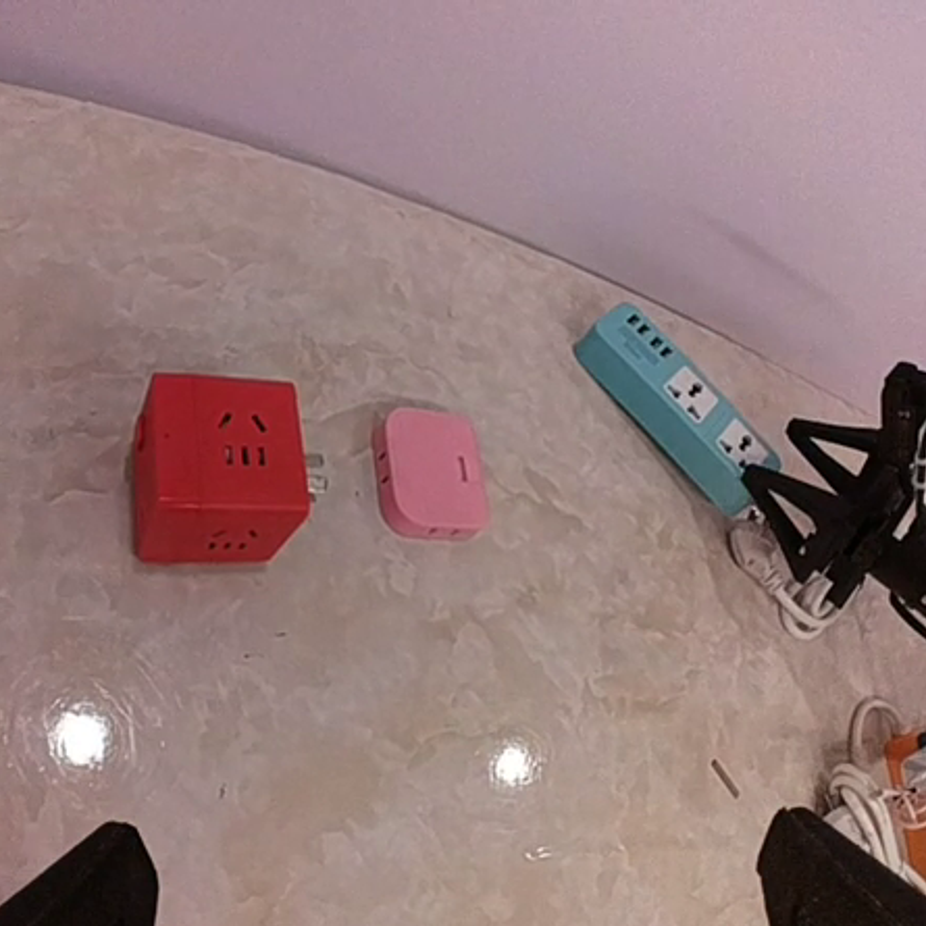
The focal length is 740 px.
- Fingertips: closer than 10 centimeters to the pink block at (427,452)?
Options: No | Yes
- No
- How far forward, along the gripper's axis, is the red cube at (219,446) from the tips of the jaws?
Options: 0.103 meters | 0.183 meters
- 0.183 meters
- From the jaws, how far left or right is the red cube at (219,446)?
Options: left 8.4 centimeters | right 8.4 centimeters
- left 8.4 centimeters
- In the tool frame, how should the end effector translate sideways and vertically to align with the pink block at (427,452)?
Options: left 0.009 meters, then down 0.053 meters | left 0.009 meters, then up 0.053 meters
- left 0.009 meters, then down 0.053 meters
